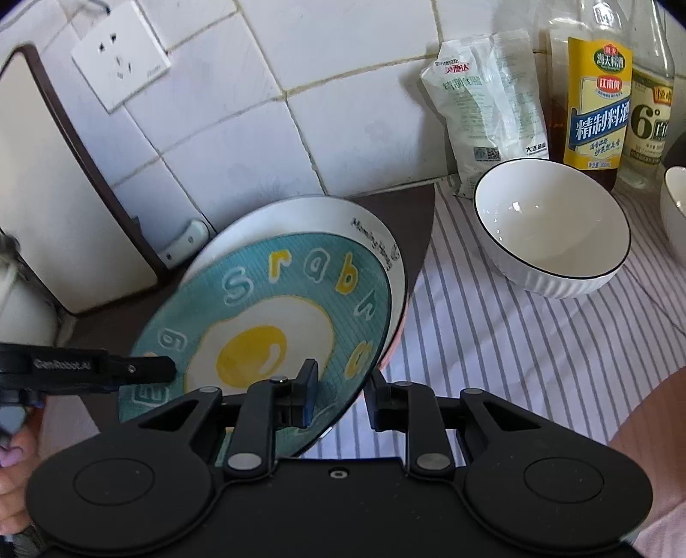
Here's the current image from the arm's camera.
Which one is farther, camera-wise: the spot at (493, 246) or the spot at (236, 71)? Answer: The spot at (236, 71)
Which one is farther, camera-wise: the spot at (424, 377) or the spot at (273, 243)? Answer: The spot at (273, 243)
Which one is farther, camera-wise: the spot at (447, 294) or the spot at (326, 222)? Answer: The spot at (326, 222)
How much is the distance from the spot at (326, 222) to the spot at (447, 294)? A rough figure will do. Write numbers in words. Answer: Twelve centimetres
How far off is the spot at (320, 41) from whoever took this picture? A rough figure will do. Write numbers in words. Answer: Twenty centimetres
